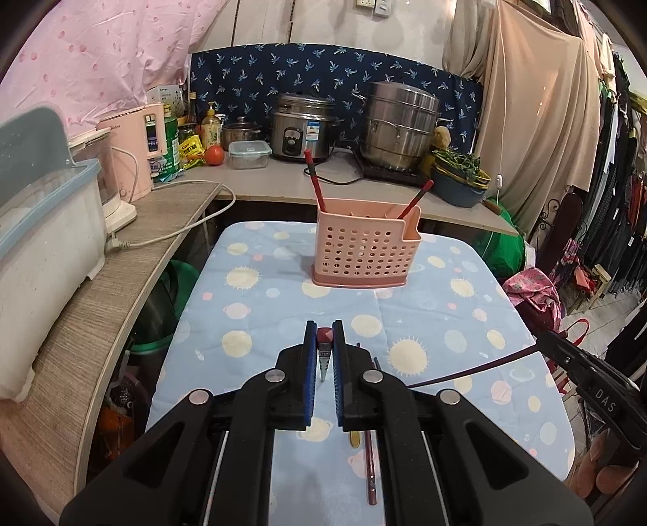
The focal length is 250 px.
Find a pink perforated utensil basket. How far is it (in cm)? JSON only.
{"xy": [366, 251], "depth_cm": 40.9}
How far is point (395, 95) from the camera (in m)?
0.669
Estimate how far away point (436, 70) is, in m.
0.842
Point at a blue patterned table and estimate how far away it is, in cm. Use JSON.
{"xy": [263, 308], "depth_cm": 39.4}
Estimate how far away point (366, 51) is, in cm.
80.2
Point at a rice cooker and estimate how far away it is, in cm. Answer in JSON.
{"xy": [301, 130], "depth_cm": 79.4}
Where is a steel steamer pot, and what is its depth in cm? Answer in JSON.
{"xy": [398, 126], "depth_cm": 71.4}
